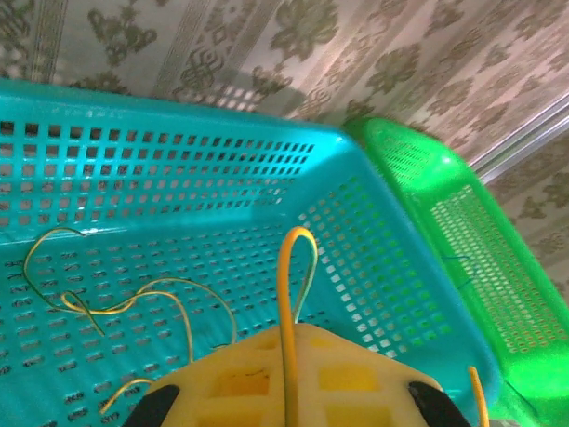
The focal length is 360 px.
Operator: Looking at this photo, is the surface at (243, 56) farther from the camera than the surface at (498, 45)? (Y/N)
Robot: N
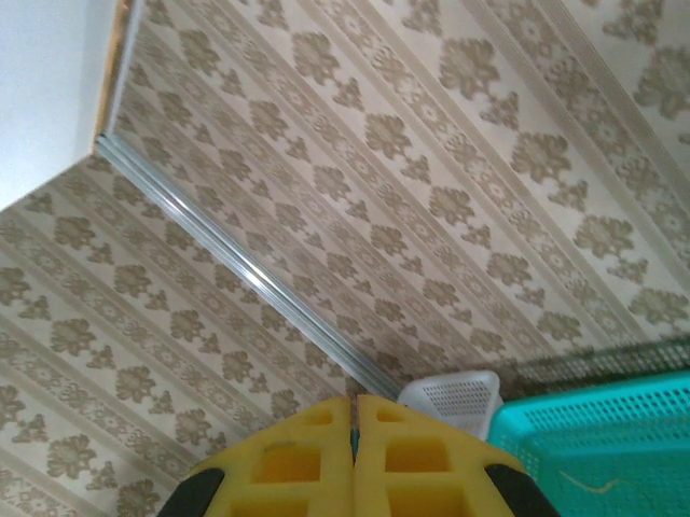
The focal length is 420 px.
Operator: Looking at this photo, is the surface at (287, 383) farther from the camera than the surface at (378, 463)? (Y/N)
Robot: Y
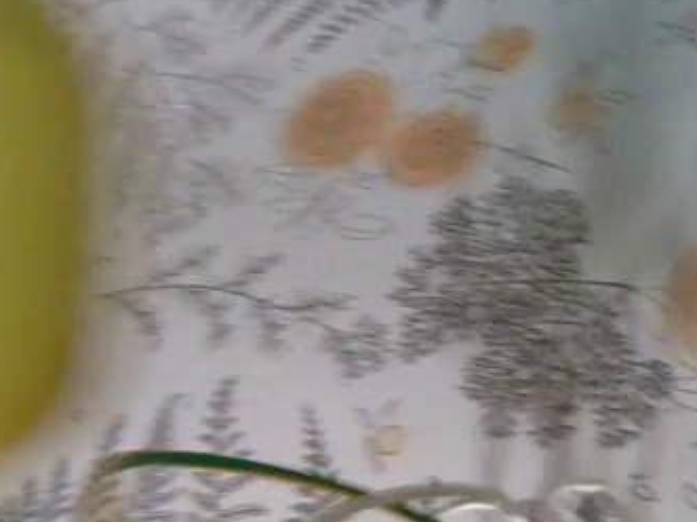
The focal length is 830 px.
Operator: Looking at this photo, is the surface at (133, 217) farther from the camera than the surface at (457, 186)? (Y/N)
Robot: Y
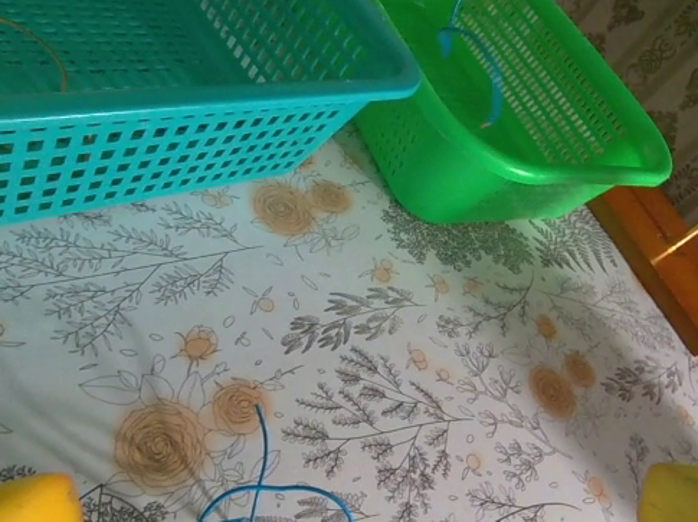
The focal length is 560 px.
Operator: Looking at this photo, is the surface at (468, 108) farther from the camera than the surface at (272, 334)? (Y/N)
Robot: Y
